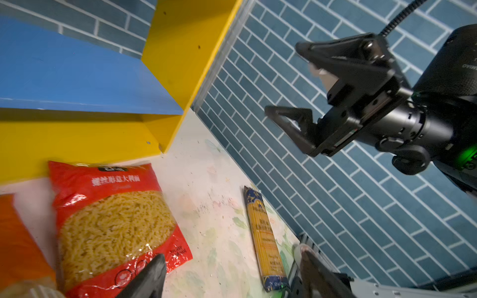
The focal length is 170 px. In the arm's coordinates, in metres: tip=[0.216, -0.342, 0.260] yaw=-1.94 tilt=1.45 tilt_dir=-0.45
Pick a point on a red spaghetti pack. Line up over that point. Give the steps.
Red spaghetti pack: pixel (116, 225)
Spot straight below the gripper: below the picture
Gap right in the picture: about -0.068 m
Gap up in the picture: about 0.118 m
Picture right, in the arm's axes = (cos(yaw), sin(yaw)) = (cos(-1.94), sin(-1.94)) = (-0.361, -0.933)
Picture up, in the arm's axes = (-sin(yaw), cos(yaw)) = (0.933, -0.361)
Move = gap right * picture right + gap up * picture up = -0.068 * (-0.361, -0.933) + 0.118 * (0.933, -0.361) = (0.135, 0.021) m
Goal = tip + move = (0.216, -0.342) + (0.135, 0.021) = (0.351, -0.321) m
Distance to move = sqrt(0.135^2 + 0.021^2) = 0.137 m
Lined up to begin with (within 0.02 m)? 0.137 >= 0.02, so no
